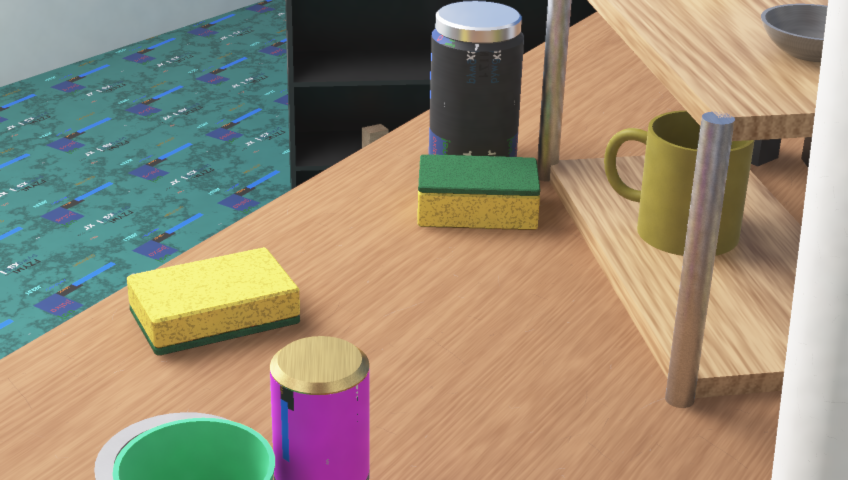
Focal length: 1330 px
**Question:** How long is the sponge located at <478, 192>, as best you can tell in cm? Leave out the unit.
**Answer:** 10

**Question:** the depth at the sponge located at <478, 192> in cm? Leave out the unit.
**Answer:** 112

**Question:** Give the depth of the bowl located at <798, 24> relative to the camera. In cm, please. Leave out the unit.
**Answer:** 94

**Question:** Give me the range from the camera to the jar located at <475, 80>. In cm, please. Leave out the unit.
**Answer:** 116

